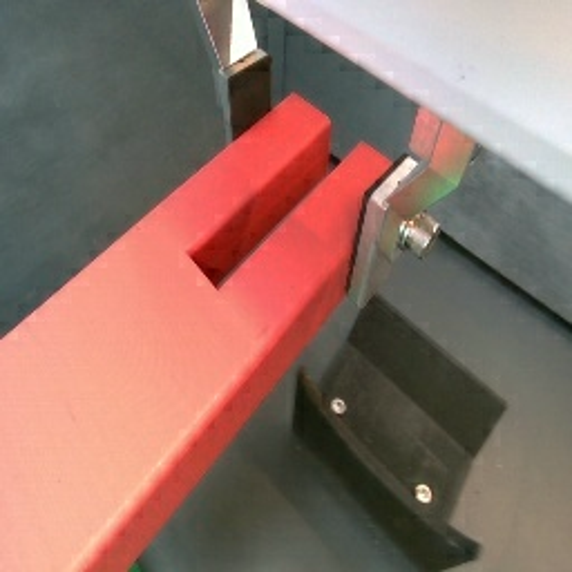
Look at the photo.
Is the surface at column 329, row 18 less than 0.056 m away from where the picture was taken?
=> no
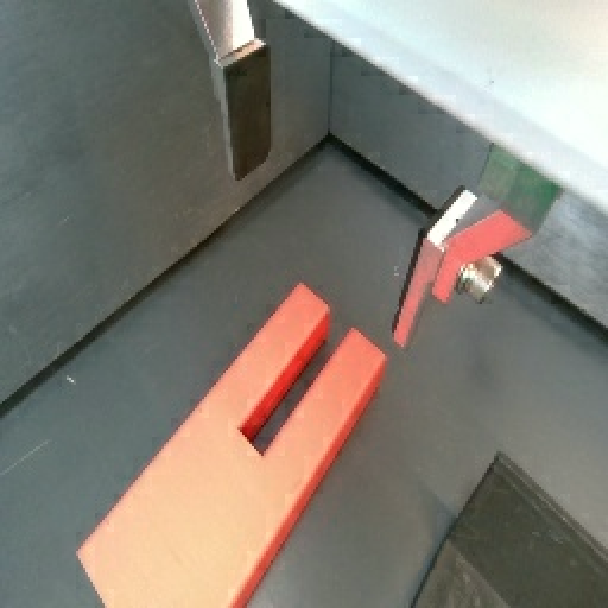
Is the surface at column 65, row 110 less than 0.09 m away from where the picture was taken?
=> no
